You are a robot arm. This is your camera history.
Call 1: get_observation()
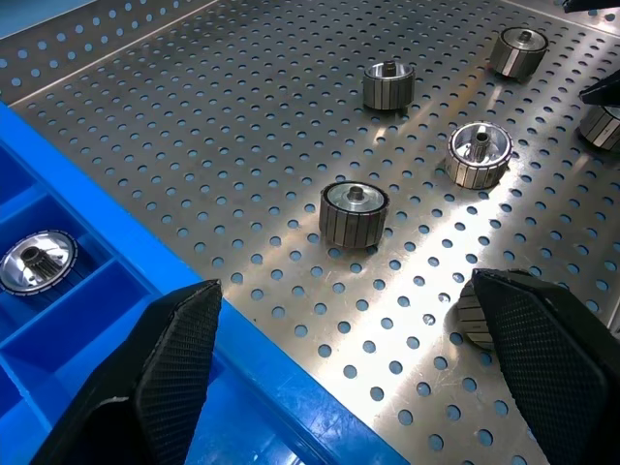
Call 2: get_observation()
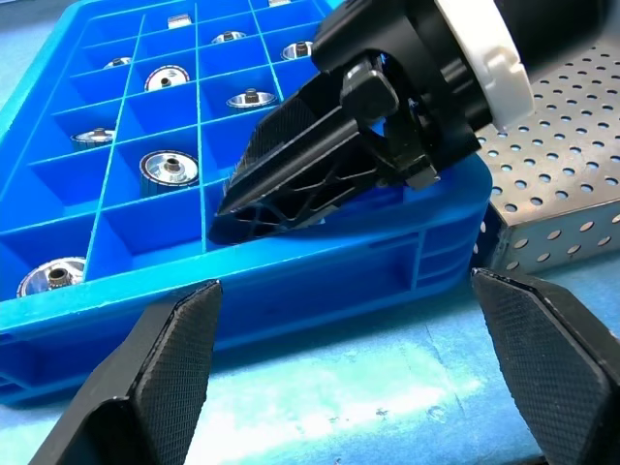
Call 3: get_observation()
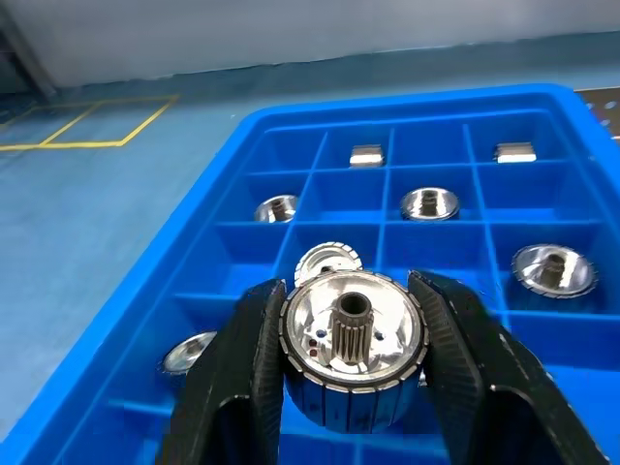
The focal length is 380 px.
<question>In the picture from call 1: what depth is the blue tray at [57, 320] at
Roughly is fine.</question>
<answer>16 centimeters.</answer>
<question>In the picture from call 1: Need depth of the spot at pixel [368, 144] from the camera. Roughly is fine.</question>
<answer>28 centimeters.</answer>
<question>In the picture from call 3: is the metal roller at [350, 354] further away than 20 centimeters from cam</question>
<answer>No.</answer>
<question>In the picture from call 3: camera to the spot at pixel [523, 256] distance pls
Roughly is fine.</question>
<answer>18 centimeters.</answer>
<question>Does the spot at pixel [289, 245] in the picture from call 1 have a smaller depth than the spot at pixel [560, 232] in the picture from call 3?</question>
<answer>No.</answer>
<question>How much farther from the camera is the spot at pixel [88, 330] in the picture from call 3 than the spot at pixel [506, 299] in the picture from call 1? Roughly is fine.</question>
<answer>7 centimeters.</answer>
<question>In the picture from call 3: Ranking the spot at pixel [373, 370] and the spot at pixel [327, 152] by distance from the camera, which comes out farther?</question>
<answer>The spot at pixel [327, 152].</answer>
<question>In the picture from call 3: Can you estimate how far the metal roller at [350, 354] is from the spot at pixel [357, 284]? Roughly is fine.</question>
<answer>2 centimeters.</answer>
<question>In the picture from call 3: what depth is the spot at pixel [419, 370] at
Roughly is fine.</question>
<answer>8 centimeters.</answer>
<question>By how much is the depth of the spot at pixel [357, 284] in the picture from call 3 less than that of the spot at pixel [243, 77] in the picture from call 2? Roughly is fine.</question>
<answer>13 centimeters.</answer>
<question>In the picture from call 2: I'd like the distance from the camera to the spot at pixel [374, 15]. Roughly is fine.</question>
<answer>10 centimeters.</answer>
